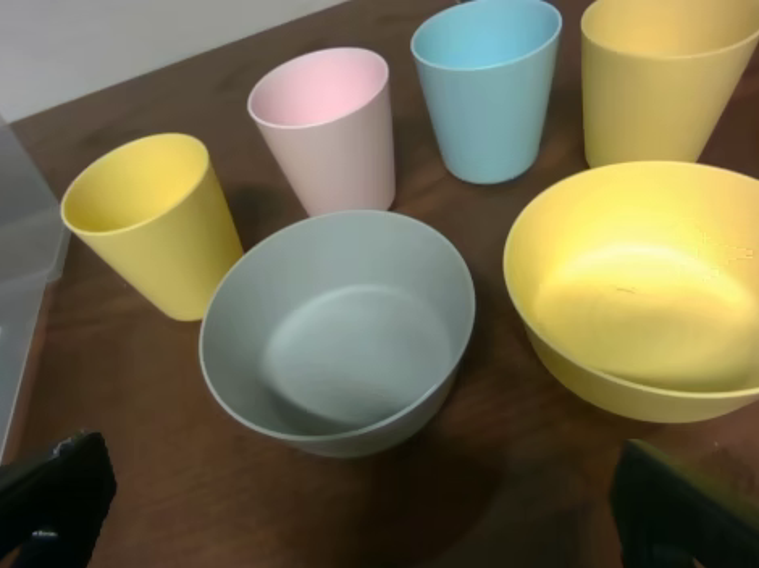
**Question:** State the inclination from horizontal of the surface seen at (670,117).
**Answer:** about 78°

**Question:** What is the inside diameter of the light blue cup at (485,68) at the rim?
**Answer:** about 66 mm

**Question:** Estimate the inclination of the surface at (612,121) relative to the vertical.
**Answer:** about 9°

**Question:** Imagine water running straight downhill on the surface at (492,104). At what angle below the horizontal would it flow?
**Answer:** about 81°

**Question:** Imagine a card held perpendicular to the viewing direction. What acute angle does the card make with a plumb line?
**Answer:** about 48°

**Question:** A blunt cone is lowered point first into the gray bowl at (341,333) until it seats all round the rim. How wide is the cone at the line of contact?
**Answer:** about 111 mm

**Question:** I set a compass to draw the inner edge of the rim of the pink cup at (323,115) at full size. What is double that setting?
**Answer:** about 69 mm

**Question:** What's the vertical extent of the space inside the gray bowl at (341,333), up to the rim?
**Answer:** about 45 mm

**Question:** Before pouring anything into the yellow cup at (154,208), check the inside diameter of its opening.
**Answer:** about 68 mm

